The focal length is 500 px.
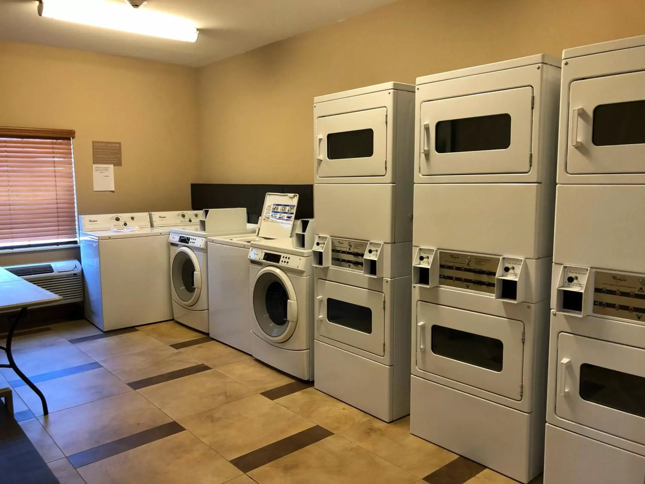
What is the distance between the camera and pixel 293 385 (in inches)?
134

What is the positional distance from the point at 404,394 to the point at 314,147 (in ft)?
6.02

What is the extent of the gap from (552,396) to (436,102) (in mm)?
1425

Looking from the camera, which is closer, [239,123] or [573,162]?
[573,162]

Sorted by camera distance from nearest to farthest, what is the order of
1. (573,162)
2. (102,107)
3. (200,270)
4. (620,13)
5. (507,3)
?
(573,162), (620,13), (507,3), (200,270), (102,107)

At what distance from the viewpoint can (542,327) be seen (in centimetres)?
223

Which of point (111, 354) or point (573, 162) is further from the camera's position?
point (111, 354)

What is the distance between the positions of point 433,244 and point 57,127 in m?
4.14

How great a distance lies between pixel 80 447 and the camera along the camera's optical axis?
261 centimetres

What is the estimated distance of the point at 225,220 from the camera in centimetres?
457

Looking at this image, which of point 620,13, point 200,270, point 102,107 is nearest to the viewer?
point 620,13

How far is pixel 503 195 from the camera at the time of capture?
222 cm

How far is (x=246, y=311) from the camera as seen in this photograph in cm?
392

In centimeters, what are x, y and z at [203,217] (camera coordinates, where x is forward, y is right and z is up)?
(445, -105, 21)

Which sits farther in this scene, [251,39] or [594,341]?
[251,39]

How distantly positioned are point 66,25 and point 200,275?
233 centimetres

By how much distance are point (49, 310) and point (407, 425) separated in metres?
3.84

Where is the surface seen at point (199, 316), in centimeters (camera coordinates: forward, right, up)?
(450, -110, -67)

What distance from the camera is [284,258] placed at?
3424mm

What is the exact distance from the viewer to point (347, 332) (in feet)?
9.96

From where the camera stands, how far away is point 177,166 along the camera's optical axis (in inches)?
227

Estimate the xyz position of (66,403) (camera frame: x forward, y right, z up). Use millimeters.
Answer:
(3115, -1588, -1003)

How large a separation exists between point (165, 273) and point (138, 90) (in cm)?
205
